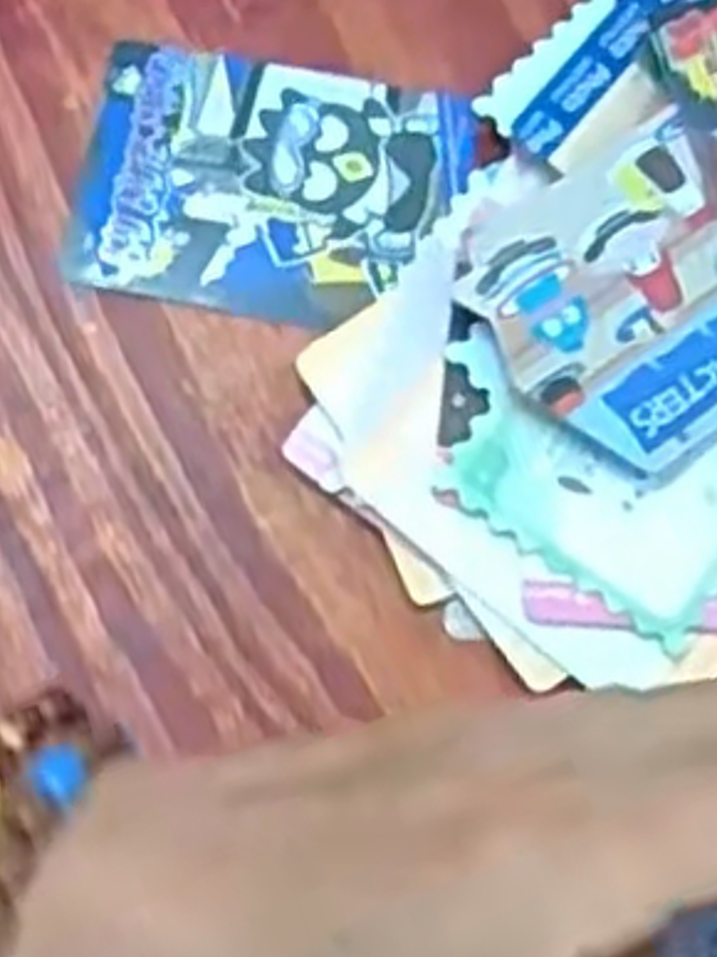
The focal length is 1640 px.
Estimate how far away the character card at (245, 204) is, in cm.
37.9
